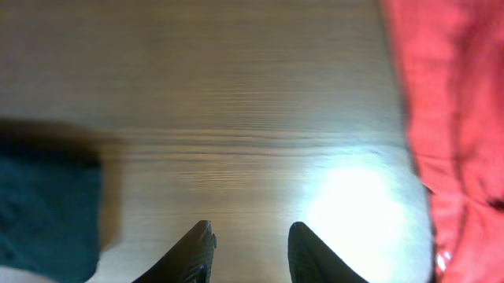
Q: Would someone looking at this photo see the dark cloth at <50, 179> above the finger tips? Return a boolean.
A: True.
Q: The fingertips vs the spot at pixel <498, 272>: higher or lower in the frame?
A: The fingertips are higher in the frame.
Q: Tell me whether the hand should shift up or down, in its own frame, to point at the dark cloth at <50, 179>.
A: It's down.
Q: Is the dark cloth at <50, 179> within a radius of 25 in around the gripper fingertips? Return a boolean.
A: true
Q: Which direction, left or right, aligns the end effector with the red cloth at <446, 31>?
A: Easy: right.
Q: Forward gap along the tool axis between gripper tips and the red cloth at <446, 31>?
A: 17.0 cm.
